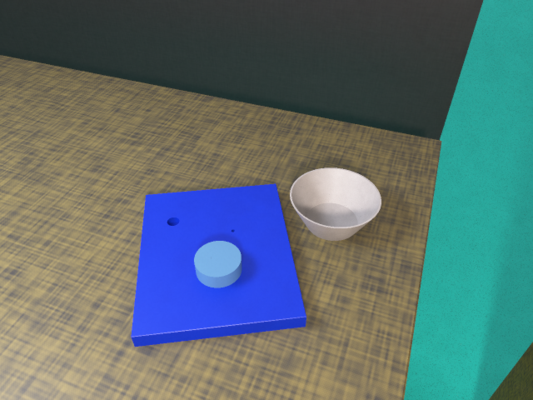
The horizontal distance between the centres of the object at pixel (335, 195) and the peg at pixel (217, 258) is 159 millimetres.
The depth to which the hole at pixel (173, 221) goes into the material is 8 millimetres.
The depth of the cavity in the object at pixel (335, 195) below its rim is 40 millimetres.
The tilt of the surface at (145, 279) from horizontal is 0°.
